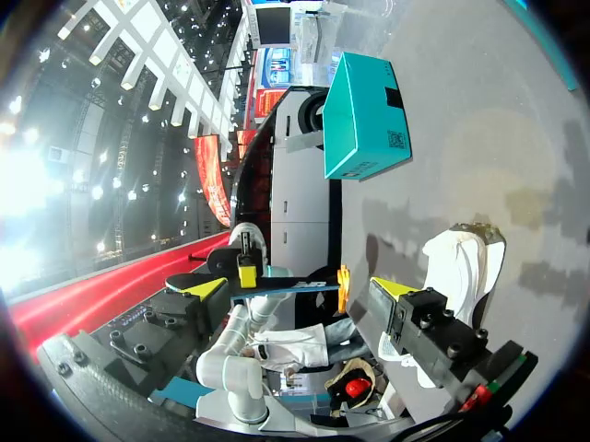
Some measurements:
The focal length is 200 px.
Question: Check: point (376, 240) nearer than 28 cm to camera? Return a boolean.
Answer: False

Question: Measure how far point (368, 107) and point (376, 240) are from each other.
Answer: About 40.7 cm

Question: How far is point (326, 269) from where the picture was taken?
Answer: About 272.7 cm

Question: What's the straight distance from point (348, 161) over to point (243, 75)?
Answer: About 933.9 cm

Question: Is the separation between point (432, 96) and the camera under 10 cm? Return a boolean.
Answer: False

